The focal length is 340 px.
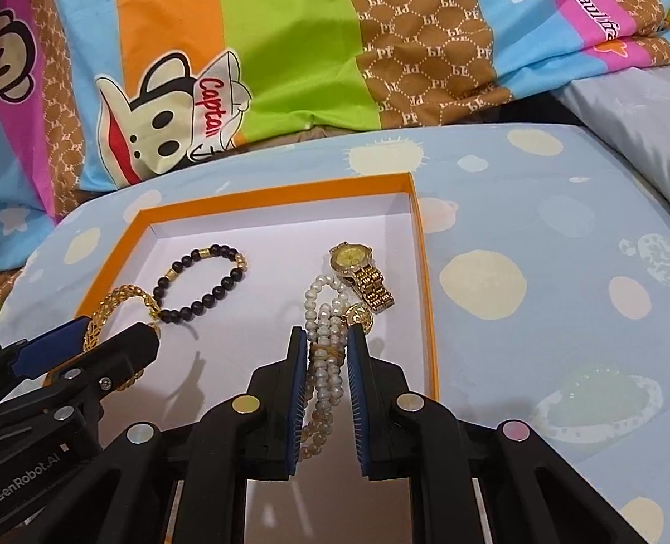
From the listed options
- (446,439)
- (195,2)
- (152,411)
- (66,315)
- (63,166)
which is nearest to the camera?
(446,439)

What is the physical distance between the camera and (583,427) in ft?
0.36

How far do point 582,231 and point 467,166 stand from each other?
0.10 metres

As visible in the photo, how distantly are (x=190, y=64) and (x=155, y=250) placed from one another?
0.753 ft

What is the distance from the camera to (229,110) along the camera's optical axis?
359 millimetres

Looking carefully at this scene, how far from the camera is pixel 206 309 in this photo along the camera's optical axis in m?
0.20

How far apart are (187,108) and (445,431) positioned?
1.335 feet

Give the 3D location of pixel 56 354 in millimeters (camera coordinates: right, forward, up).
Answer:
(-143, 132, -45)

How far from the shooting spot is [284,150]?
1.045 feet

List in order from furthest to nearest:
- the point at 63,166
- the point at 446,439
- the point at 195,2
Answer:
the point at 63,166
the point at 195,2
the point at 446,439

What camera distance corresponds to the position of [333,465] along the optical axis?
130 millimetres

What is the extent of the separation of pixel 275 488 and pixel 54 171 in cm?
53.8

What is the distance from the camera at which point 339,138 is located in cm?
31.3

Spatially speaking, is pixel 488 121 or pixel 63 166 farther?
pixel 63 166

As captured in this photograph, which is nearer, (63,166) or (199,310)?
(199,310)

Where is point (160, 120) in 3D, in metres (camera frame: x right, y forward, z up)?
(-0.203, 0.338, 0.175)

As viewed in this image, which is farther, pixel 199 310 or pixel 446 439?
pixel 199 310

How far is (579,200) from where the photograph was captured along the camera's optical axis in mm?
197

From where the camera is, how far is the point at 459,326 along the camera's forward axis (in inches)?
6.36

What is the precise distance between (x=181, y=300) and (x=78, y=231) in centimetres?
23.0

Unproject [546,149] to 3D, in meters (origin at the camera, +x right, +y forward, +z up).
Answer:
(0.183, 0.243, 0.103)

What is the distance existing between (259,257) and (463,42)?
283mm

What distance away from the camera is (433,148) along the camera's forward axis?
0.27 meters
